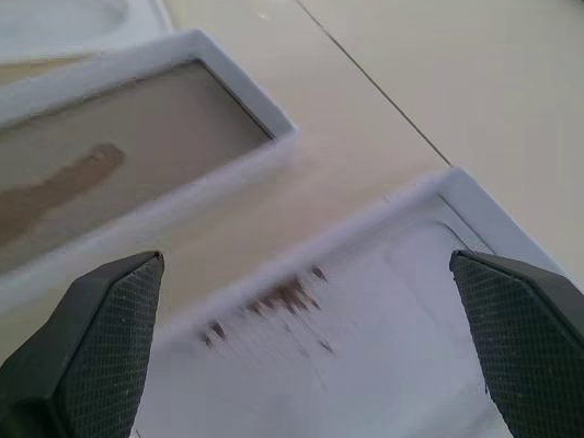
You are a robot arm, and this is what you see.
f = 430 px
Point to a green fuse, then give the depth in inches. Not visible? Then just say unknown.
unknown
Has the box at (x=90, y=203) got more than 5 in of space between it and the camera? Return a boolean. Not visible? Then just say unknown.
true
